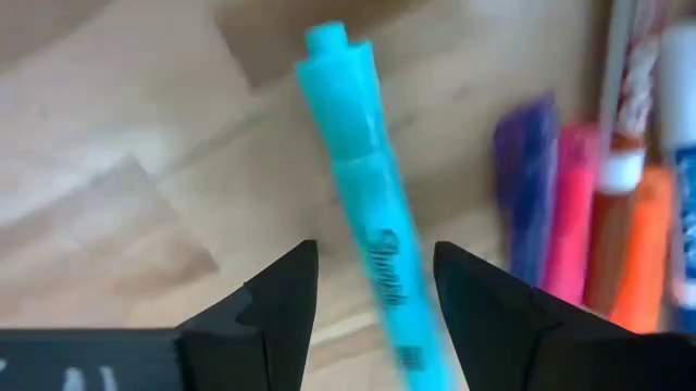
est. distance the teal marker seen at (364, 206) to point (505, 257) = 56 millimeters.
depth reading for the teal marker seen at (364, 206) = 89 millimeters.
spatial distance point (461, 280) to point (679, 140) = 69 millimeters.
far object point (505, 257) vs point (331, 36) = Point (505, 257).
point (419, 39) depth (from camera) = 85 millimeters.
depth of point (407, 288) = 100 millimeters.
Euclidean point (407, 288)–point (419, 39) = 66 millimeters.
